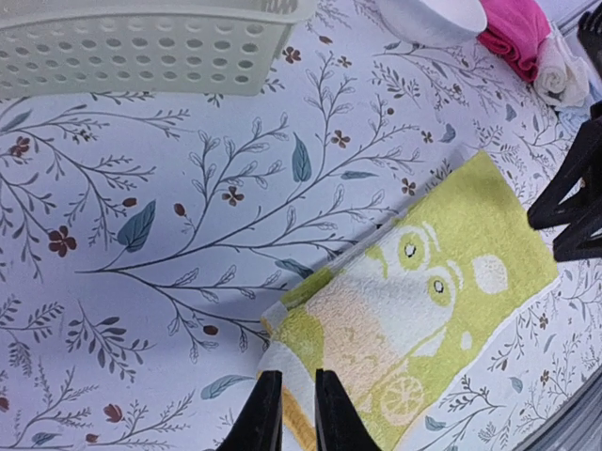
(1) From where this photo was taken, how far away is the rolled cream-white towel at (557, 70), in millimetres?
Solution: Close to 295 millimetres.
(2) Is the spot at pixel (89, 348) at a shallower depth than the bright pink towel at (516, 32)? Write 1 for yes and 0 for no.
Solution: 1
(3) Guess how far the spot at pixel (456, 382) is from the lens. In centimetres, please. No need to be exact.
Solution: Around 19 centimetres.
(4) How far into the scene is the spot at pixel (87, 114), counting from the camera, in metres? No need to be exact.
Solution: Somewhere near 0.17 metres.
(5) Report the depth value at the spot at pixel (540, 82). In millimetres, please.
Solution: The spot at pixel (540, 82) sits about 323 millimetres away.
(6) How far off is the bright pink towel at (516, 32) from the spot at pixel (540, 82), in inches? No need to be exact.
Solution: I get 3 inches.
